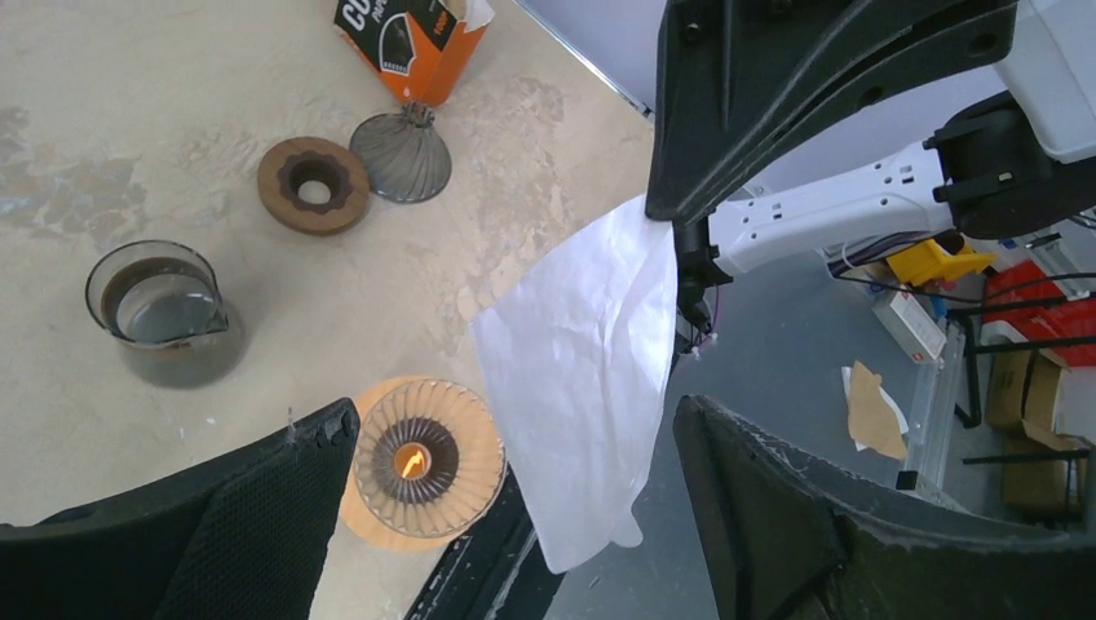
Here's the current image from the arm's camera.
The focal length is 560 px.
### Width of the disc at (306, 162) greater than 0.05 meters?
Yep.

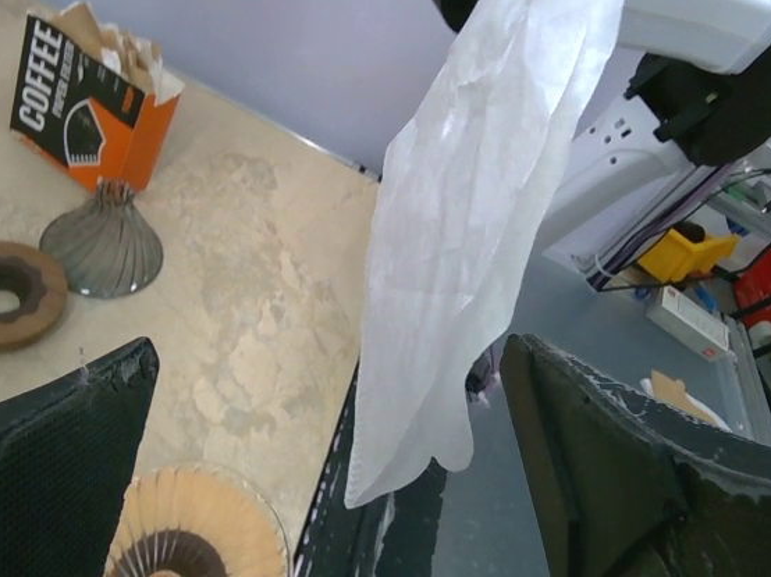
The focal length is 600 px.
### Width of the orange filter box at (99, 93) greater than 0.06 meters?
Yep.

